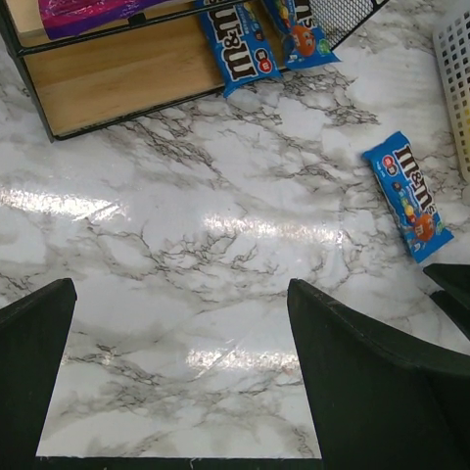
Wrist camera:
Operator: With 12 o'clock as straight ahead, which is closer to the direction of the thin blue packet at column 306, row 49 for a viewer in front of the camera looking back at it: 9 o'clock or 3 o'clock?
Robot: 9 o'clock.
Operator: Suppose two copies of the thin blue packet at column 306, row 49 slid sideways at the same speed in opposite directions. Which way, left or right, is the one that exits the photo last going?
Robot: Left.
